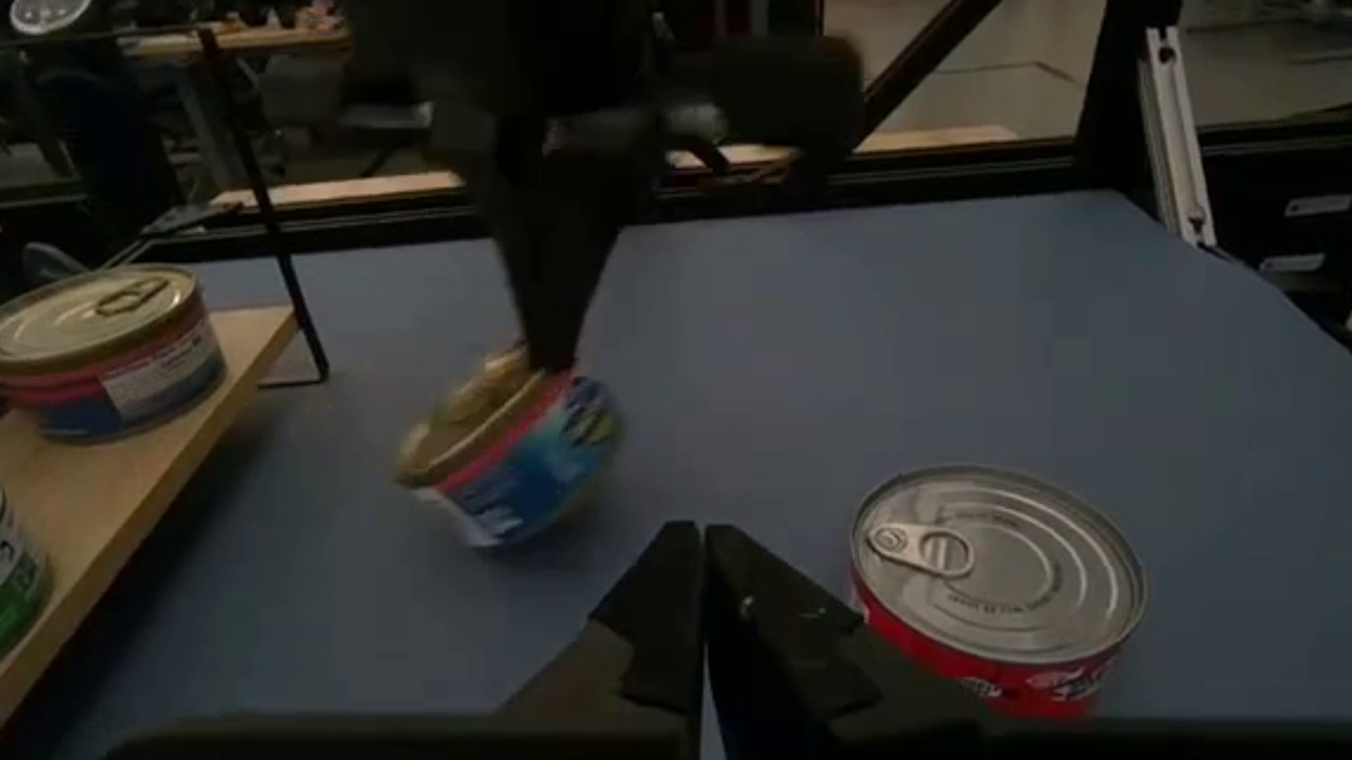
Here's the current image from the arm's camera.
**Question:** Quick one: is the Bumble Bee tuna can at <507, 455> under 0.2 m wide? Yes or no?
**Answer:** yes

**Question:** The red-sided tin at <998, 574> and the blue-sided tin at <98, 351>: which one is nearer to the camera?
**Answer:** the red-sided tin

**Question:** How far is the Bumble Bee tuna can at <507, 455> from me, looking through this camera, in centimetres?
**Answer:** 26.4 cm

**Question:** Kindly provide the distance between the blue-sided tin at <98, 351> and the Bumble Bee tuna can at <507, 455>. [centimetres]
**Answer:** 17.2 cm

